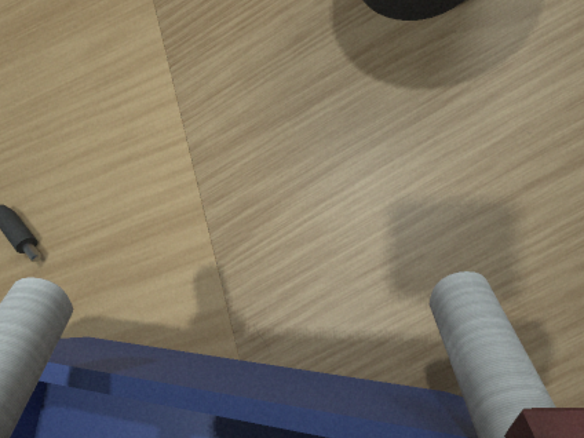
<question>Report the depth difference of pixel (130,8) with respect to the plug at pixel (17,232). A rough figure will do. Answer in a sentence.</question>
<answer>The offset in depth of pixel (130,8) relative to the plug at pixel (17,232) is 3 centimeters.</answer>
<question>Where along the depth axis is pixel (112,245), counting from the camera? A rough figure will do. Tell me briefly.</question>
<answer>The range from the camera to pixel (112,245) is 20 centimeters.</answer>
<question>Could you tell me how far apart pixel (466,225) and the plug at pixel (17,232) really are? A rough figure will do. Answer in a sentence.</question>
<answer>Taking depth into account, pixel (466,225) and the plug at pixel (17,232) are 22 centimeters apart.</answer>
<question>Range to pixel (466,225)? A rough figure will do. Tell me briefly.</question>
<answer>The distance between the lens and pixel (466,225) is 17 centimeters.</answer>
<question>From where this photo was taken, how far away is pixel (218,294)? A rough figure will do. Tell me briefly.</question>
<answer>The z-distance from the camera to pixel (218,294) is 19 centimeters.</answer>
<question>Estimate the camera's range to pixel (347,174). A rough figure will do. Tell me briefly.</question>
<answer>The photo places pixel (347,174) at a depth of 19 centimeters.</answer>
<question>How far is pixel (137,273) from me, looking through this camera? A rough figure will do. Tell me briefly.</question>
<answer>The photo places pixel (137,273) at a depth of 20 centimeters.</answer>
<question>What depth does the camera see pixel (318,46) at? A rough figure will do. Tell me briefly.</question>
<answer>The camera is separated from pixel (318,46) by 21 centimeters.</answer>
